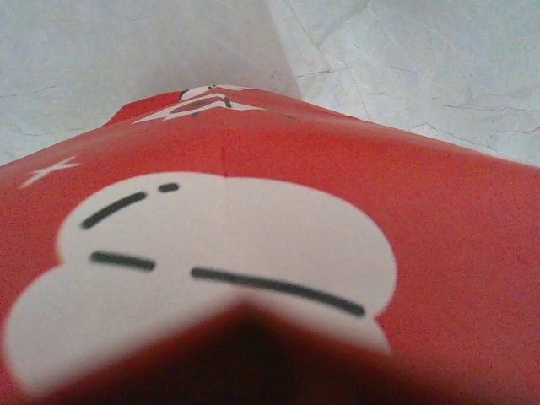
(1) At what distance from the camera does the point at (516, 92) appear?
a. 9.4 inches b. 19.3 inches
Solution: a.
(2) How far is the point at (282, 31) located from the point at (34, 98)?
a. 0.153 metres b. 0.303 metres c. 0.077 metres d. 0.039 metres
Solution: a.
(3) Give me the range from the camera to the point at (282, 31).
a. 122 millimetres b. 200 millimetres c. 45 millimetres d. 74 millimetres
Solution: b.
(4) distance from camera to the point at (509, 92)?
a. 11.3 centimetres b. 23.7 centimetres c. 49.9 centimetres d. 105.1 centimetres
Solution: b.
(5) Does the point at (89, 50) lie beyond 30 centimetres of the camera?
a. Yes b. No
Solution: b.
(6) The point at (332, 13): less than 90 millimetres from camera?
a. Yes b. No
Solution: b.
